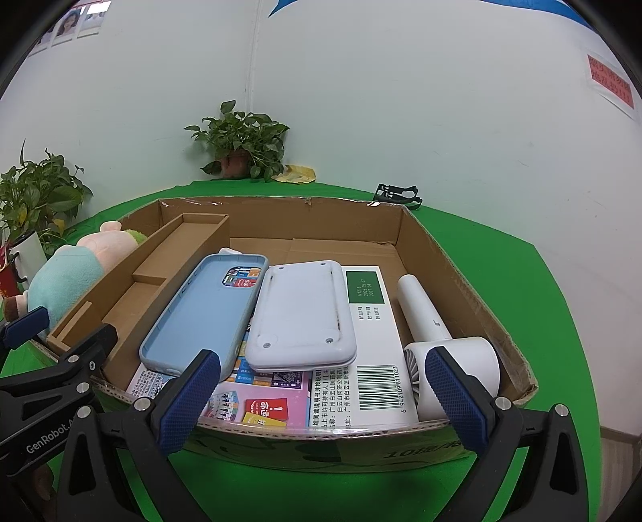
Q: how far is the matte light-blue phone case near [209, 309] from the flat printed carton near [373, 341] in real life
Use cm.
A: Around 13.6 centimetres.
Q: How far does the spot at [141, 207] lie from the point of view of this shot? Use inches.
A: Around 13.4 inches.
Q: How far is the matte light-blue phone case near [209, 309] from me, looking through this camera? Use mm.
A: Around 195 millimetres.
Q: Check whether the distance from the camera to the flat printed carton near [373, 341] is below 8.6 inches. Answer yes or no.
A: Yes.
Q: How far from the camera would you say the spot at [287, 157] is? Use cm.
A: Around 110.9 centimetres.
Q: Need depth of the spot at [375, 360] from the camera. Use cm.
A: Around 15.9 centimetres.
